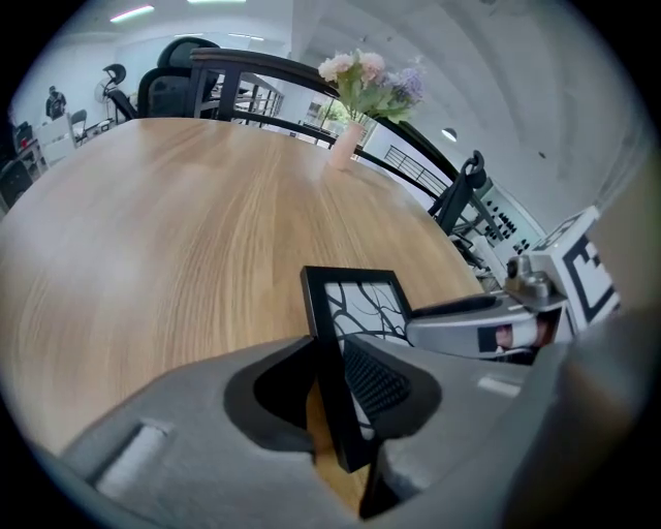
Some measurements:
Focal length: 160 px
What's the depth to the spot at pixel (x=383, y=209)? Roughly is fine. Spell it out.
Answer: thirty-four centimetres
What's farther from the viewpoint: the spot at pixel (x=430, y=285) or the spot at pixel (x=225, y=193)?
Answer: the spot at pixel (x=430, y=285)
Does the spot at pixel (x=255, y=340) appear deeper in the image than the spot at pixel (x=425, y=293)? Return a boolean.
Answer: false
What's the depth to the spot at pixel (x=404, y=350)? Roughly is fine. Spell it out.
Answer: seven centimetres
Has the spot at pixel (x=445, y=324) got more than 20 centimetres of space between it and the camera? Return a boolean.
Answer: false
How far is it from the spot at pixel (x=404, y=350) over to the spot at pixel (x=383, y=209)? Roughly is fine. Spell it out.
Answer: thirty-two centimetres
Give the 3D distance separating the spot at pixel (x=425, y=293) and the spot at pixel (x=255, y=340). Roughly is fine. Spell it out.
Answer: twenty-two centimetres
